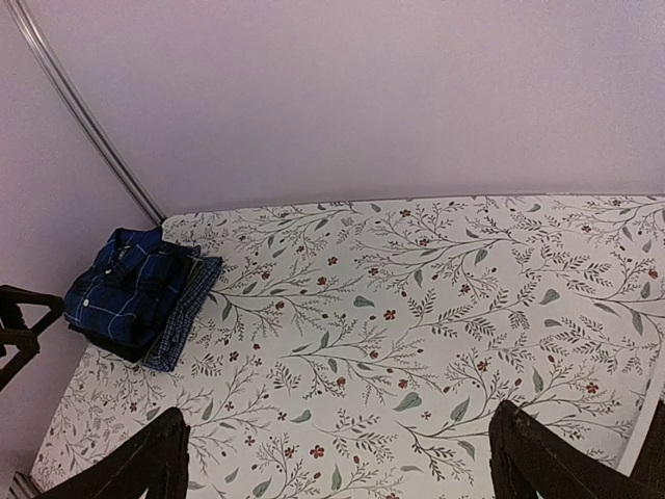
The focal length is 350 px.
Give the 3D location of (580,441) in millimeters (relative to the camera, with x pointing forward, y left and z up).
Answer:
(274, -261, -205)

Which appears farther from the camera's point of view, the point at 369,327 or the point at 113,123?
the point at 113,123

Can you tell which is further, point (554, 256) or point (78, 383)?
point (78, 383)

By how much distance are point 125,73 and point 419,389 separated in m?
0.727

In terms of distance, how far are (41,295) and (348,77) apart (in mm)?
478

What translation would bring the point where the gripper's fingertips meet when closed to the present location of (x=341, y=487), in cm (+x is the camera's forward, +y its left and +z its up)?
(23.6, -0.6, -21.1)

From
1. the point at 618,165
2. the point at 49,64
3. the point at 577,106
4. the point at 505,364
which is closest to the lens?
the point at 505,364

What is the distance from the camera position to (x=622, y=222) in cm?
42.3

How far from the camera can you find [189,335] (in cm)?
54.7

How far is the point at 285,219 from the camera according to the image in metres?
0.670

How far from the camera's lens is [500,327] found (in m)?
0.398

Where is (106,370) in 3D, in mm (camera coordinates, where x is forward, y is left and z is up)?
(549, 432, -233)

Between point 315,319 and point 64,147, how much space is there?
0.669 metres

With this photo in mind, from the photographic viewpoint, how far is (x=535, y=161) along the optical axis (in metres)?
0.491

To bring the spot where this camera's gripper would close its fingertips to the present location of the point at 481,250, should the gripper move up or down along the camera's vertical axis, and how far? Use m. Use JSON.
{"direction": "up", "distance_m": 0.049}

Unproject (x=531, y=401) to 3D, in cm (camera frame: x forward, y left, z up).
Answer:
(32.5, -21.8, -17.0)

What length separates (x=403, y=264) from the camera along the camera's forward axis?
1.682 feet

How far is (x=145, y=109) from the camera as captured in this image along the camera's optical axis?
605mm

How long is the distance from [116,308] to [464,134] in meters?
0.606

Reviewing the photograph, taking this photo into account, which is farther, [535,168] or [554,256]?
[535,168]

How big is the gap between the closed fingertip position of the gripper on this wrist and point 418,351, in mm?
345

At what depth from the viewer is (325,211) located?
2.125 ft

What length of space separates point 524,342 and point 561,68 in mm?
366

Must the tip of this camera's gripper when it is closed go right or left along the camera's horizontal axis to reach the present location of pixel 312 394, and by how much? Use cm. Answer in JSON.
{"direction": "left", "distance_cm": 2.9}

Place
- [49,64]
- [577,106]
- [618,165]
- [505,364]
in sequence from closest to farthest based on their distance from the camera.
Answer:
1. [505,364]
2. [577,106]
3. [618,165]
4. [49,64]

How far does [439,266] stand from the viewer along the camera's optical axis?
1.610ft

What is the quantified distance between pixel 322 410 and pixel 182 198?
24.01 inches
